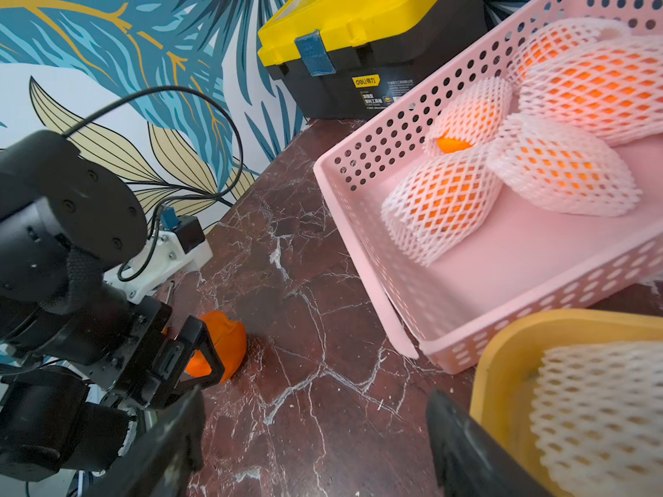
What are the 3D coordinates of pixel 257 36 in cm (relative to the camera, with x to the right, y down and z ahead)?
(-15.5, -41.1, 56.6)

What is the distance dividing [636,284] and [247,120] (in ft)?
2.094

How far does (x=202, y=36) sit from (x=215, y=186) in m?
0.267

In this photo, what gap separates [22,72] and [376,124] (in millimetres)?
529

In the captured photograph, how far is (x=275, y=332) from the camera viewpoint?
34.1cm

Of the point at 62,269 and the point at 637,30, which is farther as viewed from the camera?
the point at 637,30

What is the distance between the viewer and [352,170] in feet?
1.197

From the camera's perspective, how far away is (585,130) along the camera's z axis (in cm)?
24.2

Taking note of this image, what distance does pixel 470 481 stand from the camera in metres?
0.074

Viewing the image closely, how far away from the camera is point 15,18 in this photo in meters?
0.360

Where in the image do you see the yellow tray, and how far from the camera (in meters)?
(503, 357), 0.173 meters

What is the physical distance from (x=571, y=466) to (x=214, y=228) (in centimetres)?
57.2

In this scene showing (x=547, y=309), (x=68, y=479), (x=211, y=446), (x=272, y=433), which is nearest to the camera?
(x=547, y=309)

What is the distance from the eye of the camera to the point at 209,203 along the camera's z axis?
0.621 m

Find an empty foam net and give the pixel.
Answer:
[627, 413]

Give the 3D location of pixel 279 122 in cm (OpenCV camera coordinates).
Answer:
(-12.7, -28.3, 65.9)

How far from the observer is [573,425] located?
148 mm

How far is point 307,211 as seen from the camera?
1.458 feet

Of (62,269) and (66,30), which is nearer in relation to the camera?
(62,269)
